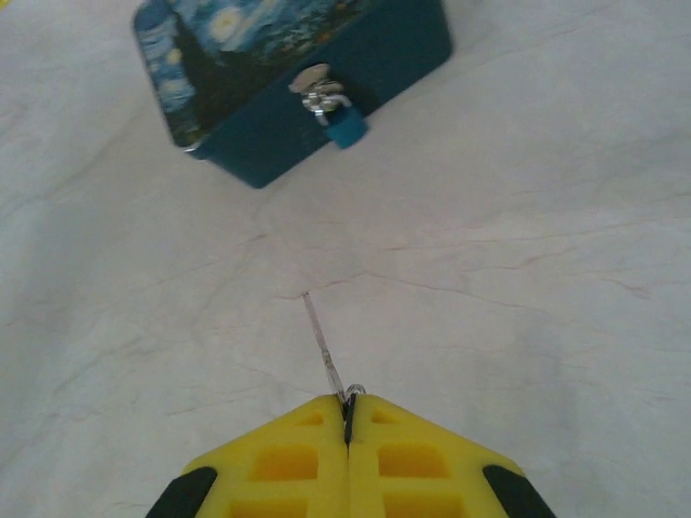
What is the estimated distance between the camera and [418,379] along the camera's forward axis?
0.240 m

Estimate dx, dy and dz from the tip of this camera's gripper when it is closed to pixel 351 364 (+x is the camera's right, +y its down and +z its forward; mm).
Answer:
(5, 28, 164)

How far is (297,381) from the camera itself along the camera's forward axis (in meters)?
0.269

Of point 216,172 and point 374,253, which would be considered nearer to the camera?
point 374,253

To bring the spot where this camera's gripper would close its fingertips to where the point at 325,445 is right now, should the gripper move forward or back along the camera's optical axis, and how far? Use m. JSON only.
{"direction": "back", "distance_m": 0.022}

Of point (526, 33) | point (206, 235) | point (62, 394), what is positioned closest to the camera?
point (526, 33)

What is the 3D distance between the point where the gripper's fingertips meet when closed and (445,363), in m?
0.155

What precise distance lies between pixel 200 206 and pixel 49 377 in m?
0.202

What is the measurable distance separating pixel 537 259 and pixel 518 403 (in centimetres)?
7.6

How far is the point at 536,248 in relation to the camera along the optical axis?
0.229m

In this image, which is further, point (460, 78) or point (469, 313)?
point (460, 78)

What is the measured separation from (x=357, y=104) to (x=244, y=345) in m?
0.176

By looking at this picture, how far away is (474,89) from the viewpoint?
259 millimetres

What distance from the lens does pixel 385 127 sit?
27.8 centimetres

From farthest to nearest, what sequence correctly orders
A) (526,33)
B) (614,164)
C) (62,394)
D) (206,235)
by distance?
(62,394) > (206,235) > (526,33) > (614,164)

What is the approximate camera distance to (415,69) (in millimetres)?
264

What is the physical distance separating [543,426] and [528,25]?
0.230 m

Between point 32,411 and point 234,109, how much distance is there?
0.322 metres

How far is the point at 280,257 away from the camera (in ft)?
0.956

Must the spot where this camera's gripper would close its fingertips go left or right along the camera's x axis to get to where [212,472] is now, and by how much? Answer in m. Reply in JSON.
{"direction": "left", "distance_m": 0.021}

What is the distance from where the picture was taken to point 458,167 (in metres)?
0.254

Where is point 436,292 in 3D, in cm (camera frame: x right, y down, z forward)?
(5.6, 1.9, 24.5)

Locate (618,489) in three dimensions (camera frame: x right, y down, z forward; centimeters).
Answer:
(12.9, 10.6, 19.5)

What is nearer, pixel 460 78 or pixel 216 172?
pixel 460 78

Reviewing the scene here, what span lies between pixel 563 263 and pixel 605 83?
103mm

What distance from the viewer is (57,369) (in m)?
0.358

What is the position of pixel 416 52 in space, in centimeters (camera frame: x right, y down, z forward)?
(4.5, -12.4, 25.0)
